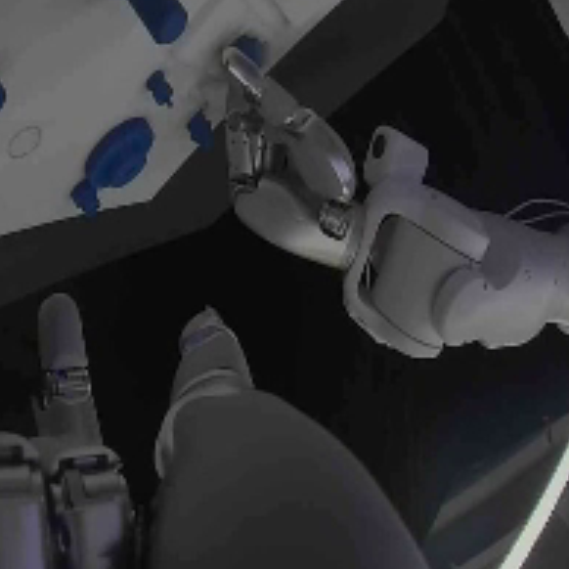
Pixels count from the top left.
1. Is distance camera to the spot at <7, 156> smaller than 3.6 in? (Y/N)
N
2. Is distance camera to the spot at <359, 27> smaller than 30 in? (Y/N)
Y
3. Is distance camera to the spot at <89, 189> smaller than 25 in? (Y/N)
Y
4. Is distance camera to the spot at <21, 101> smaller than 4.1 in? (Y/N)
N
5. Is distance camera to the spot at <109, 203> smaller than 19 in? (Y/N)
Y
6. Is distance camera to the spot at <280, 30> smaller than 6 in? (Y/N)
N
